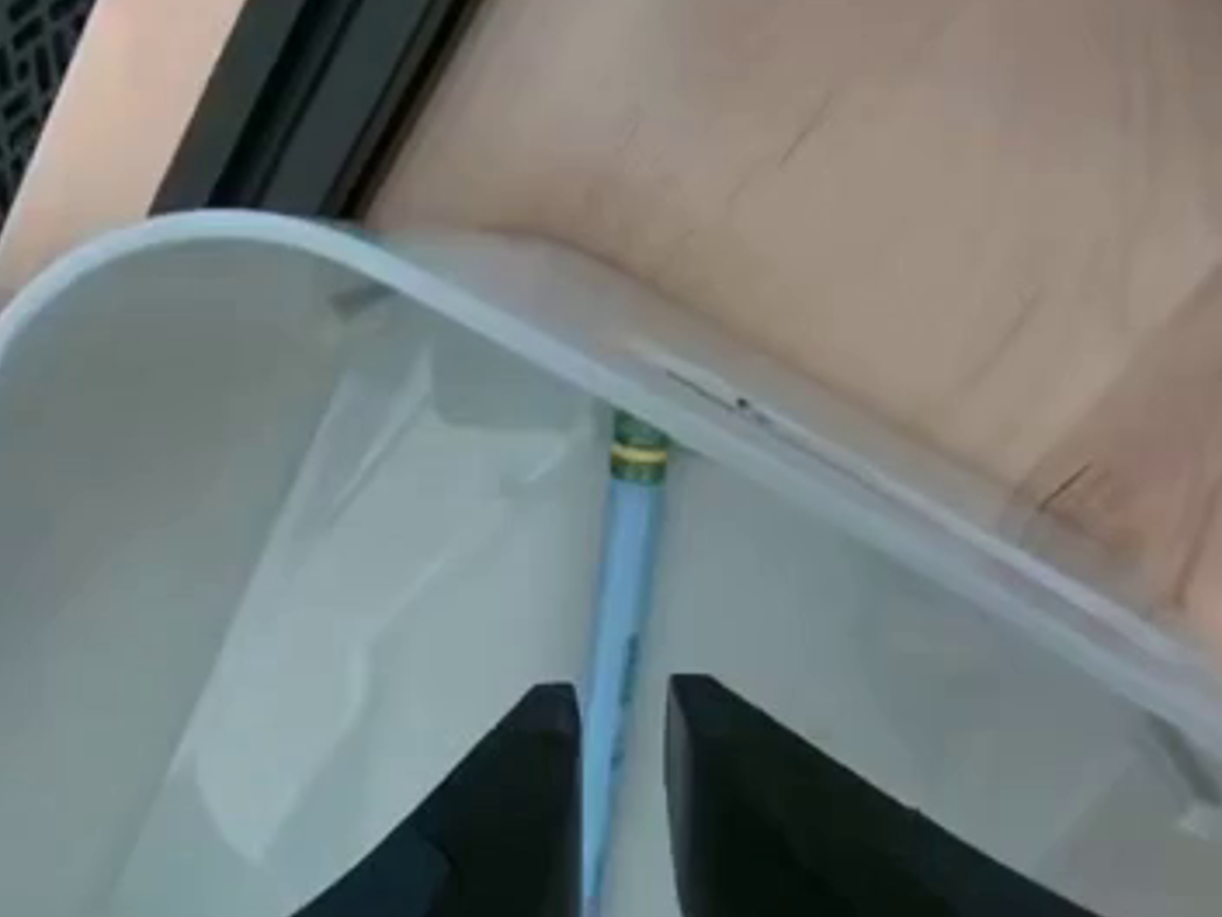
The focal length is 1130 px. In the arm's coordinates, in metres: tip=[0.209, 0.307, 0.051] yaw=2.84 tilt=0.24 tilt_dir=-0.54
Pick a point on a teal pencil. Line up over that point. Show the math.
Teal pencil: at (623, 640)
Where the gripper would land: (671, 559)
Error right in the picture ≈ -0.006 m
Error up in the picture ≈ -0.012 m
Picture right, in the arm's axes = (cos(yaw), sin(yaw)) = (cos(2.84), sin(2.84)) = (-0.955, 0.297)
Picture up, in the arm's axes = (-sin(yaw), cos(yaw)) = (-0.297, -0.955)
Move = error right · picture right + error up · picture up = -0.006 · (-0.955, 0.297) + (-0.012) · (-0.297, -0.955) = (0.009, 0.010) m
Goal = tip + move = (0.209, 0.307) + (0.009, 0.010) = (0.218, 0.317) m
Length of the move = √(0.009² + 0.010²) = 0.013 m
Lined up before moving (within 0.02 m)? 0.013 < 0.02, so yes
